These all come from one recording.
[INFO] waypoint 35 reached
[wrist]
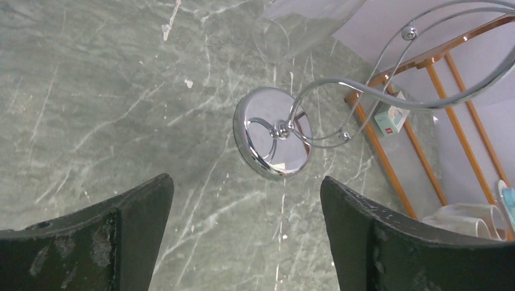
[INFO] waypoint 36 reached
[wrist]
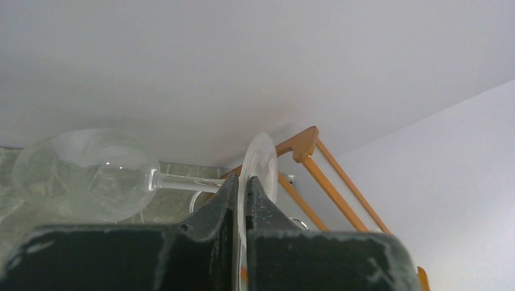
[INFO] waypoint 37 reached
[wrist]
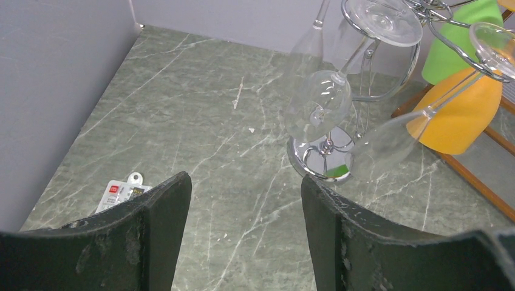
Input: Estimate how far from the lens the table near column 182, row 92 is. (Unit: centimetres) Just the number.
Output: 58.0
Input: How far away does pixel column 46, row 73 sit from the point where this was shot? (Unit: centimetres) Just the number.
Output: 42.1
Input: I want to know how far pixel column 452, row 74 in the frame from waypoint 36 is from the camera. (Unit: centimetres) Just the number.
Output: 54.6
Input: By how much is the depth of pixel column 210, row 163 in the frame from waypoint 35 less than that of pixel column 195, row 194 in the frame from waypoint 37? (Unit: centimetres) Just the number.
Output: 11.8
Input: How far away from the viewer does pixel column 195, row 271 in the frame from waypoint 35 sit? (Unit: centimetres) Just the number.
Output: 30.3
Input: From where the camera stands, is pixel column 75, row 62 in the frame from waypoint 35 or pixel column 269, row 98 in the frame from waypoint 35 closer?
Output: pixel column 75, row 62 in the frame from waypoint 35
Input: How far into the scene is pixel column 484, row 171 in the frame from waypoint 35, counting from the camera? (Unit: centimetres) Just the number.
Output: 51.9
